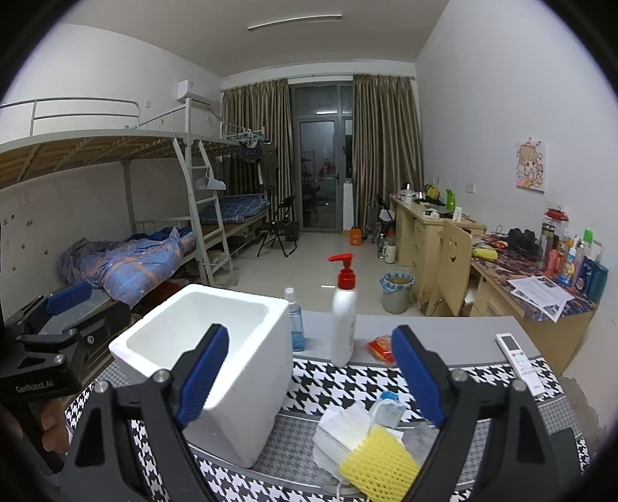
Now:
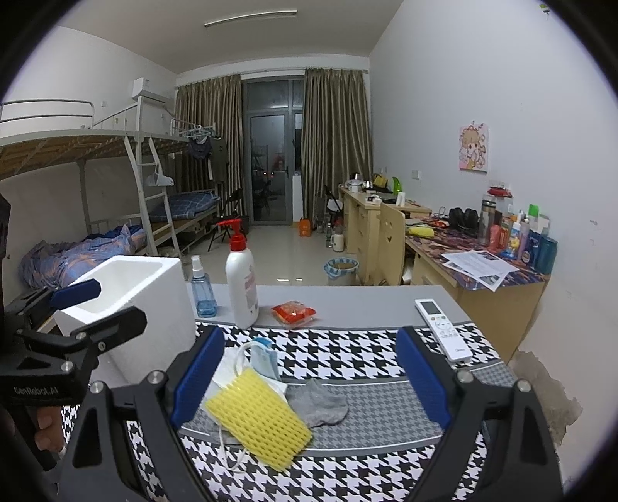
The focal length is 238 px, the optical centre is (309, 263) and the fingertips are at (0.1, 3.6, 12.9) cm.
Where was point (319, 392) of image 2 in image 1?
[430, 436]
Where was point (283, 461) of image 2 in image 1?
out of view
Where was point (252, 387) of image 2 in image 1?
[383, 444]
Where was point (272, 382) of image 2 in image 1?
[394, 434]
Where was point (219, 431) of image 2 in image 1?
[338, 485]
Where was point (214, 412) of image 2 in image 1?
[349, 476]
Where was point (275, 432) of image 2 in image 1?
[400, 482]
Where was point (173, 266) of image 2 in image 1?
[283, 312]
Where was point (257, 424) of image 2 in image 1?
[387, 478]
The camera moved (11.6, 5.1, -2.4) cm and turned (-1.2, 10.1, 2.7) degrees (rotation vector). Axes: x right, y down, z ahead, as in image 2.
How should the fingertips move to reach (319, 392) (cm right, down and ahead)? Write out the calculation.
Match in image 1: (430, 436)
Lens distortion: too large to triangulate
Depth ≈ 27.3 cm
Right of the camera ≈ 1.2 cm
Down from the camera ≈ 16.6 cm
Offset = (right, down, depth) - fingertips = (1.2, 16.6, 27.3) - (0.1, 3.6, 12.9) = (1.1, 13.0, 14.4) cm
Between the fingers? no
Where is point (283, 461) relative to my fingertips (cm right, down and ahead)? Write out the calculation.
Match in image 1: out of view, so can't triangulate
Depth ≈ 18.6 cm
Right of the camera ≈ -2.8 cm
Down from the camera ≈ 21.2 cm
Offset = (right, down, depth) - fingertips = (-2.8, 21.2, 18.6) - (0.1, 3.6, 12.9) = (-2.9, 17.6, 5.7) cm
Between the fingers? no
